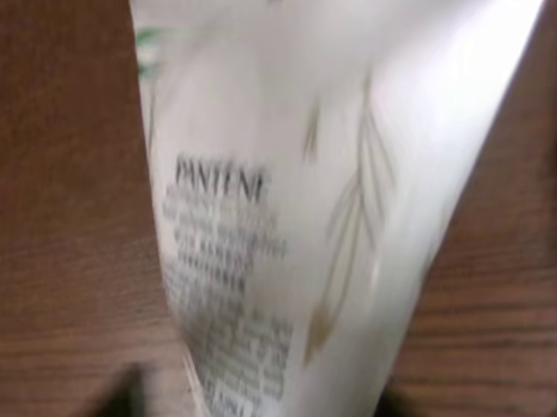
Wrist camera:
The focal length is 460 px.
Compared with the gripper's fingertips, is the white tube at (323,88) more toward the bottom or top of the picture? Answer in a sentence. The white tube at (323,88) is nearer the top of the picture than the gripper's fingertips.
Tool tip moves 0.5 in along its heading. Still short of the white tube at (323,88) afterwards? Yes
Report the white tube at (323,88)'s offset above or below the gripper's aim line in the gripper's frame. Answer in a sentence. The up/down move of the end effector in its own frame that lines it up with the white tube at (323,88) is 2.2 in up.
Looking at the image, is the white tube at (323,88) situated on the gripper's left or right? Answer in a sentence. To line up with the white tube at (323,88), the gripper must shift right.
